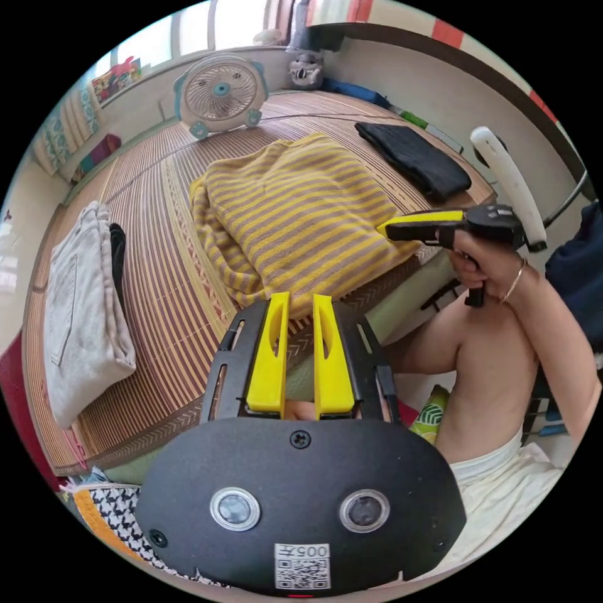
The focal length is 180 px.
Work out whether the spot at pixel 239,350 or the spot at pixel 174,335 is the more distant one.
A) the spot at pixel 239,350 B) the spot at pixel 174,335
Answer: B) the spot at pixel 174,335
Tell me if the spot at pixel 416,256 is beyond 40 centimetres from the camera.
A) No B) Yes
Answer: A) No
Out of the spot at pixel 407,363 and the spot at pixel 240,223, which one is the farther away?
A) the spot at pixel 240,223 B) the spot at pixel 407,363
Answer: B) the spot at pixel 407,363
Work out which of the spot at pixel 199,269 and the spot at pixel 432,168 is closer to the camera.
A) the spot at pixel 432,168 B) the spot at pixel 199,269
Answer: B) the spot at pixel 199,269
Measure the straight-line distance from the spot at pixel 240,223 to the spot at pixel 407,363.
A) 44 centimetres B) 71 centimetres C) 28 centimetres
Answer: A) 44 centimetres
